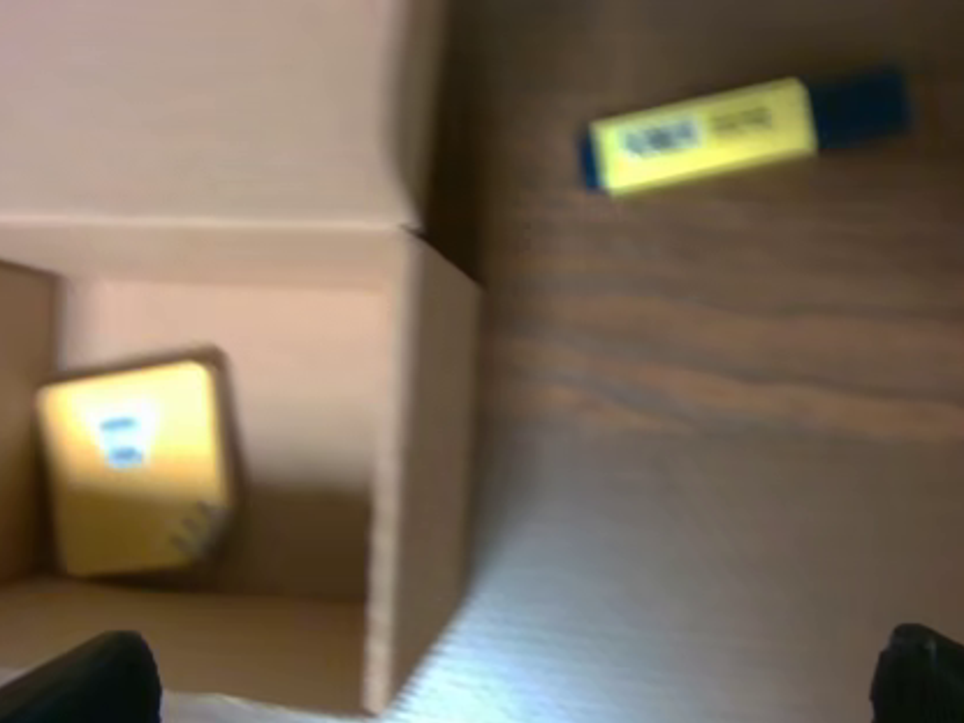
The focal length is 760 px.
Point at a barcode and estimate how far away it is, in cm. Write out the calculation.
Pixel: (668, 137)
Opposite edges: (625, 145), (696, 132)
Size in the image = √((696 − 625)² + (145 − 132)²) = 72 px
Real size ≈ 2.6 cm
Distance = focal length × real size ÷ size in the image = 760 × 2.6 ÷ 72 = 27.4 cm
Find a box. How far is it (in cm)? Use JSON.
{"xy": [107, 177], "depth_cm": 21.5}
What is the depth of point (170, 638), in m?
0.26
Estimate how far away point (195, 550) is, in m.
0.30
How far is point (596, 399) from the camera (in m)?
0.29
